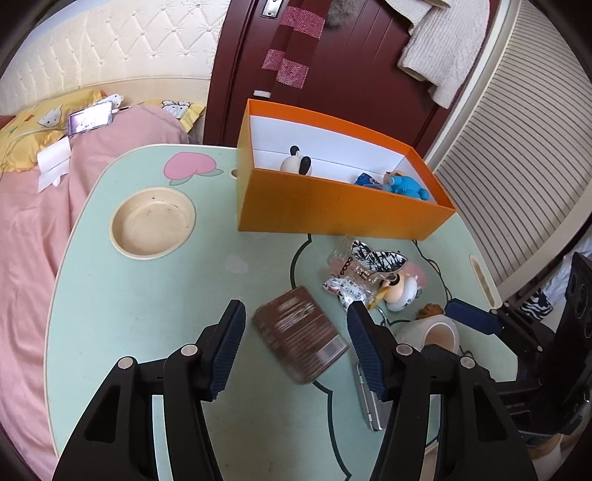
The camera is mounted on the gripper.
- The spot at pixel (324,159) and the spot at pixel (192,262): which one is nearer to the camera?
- The spot at pixel (192,262)
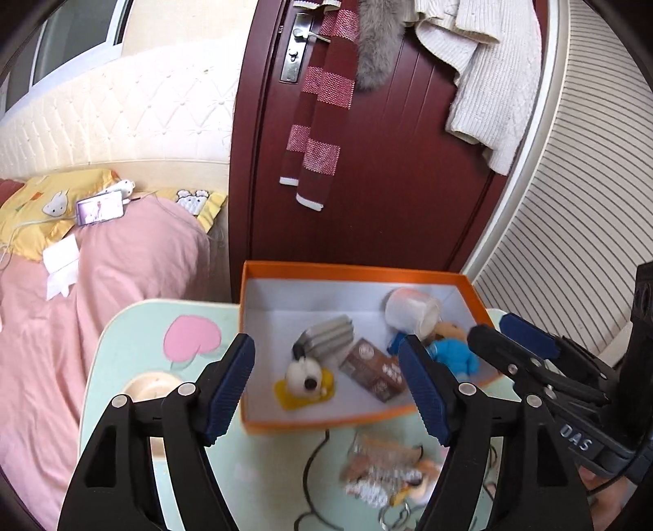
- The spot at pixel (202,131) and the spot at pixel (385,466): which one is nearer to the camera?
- The spot at pixel (385,466)
